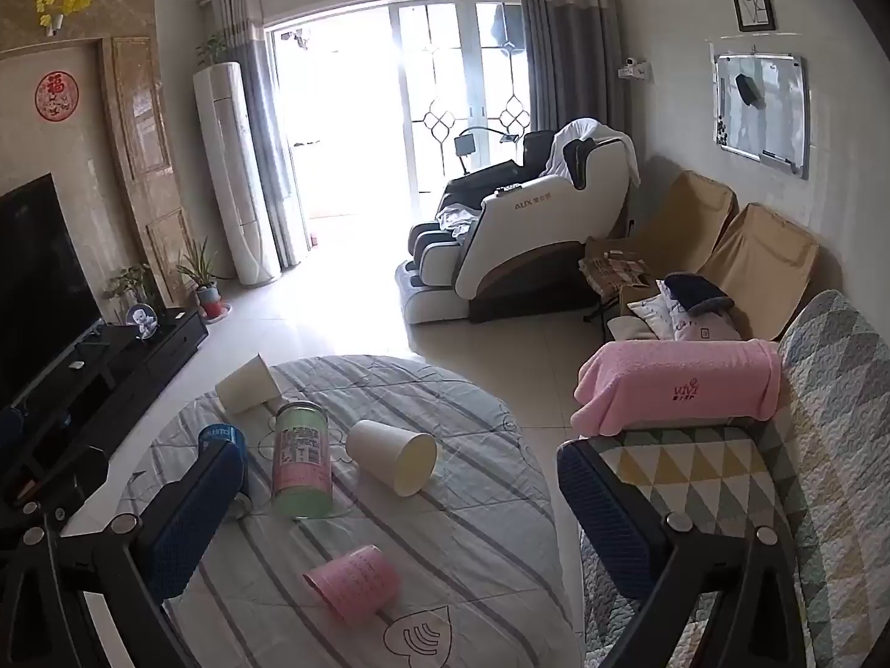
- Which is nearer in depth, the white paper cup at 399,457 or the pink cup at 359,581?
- The pink cup.
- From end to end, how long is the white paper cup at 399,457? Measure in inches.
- 4.0 inches.
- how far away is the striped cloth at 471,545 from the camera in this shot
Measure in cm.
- Somewhere near 33.5 centimeters.
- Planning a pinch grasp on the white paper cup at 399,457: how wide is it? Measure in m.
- Around 0.061 meters, I'd say.
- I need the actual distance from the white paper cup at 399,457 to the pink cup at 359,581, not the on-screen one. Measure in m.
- Best guess: 0.135 meters.
